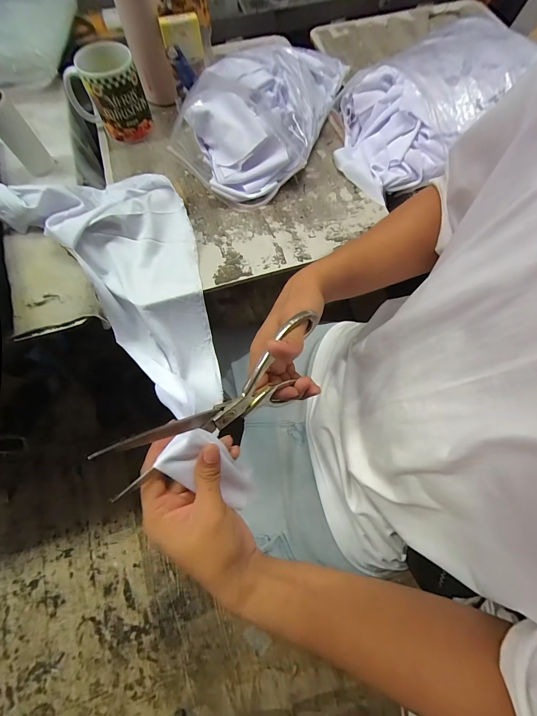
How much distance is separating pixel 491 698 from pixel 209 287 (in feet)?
1.538

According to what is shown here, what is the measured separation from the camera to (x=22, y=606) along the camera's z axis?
0.944 metres

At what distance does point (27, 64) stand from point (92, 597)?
1316mm

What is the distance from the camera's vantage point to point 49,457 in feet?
3.606

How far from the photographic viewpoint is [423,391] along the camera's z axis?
0.948ft

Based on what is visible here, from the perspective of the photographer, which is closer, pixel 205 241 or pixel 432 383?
pixel 432 383

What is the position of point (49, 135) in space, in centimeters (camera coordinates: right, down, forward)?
(-36.8, -37.4, 51.3)

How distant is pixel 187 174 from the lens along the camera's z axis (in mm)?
493

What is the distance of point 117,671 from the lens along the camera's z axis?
890 mm

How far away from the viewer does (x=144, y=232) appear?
438mm

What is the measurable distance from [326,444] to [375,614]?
0.196m

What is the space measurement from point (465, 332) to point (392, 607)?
0.243 meters

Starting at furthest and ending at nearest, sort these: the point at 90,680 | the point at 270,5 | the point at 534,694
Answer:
the point at 90,680, the point at 270,5, the point at 534,694

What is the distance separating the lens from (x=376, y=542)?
400mm

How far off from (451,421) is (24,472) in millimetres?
1348

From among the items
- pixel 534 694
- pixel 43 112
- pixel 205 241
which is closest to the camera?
pixel 534 694

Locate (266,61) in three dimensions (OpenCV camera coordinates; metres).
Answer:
(-0.003, -0.424, 0.438)

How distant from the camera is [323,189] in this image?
1.610 feet

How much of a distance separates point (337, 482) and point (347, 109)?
0.607 meters

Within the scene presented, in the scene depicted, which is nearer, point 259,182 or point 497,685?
point 497,685

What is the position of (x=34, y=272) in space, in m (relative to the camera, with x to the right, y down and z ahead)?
(-0.333, -0.122, 0.436)

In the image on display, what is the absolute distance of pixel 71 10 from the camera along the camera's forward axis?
0.655m
